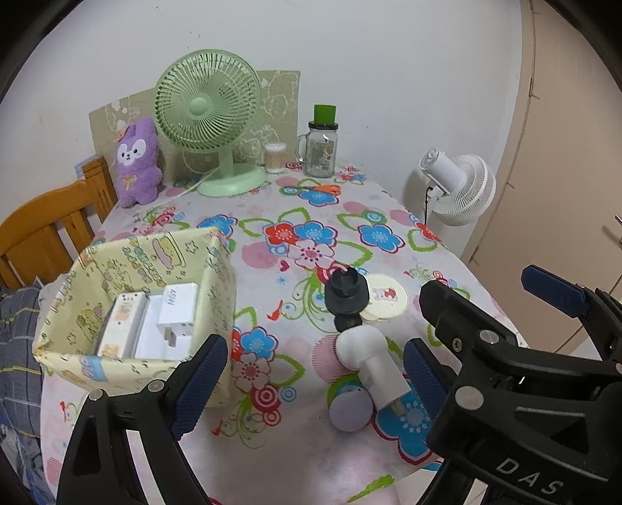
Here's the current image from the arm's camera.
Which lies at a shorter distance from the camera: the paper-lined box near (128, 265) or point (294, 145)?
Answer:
the paper-lined box near (128, 265)
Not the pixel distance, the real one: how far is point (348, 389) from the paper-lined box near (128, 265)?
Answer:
0.282 m
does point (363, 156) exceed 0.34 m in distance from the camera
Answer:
yep
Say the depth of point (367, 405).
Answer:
0.194 m
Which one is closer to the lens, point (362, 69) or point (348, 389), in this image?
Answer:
point (348, 389)
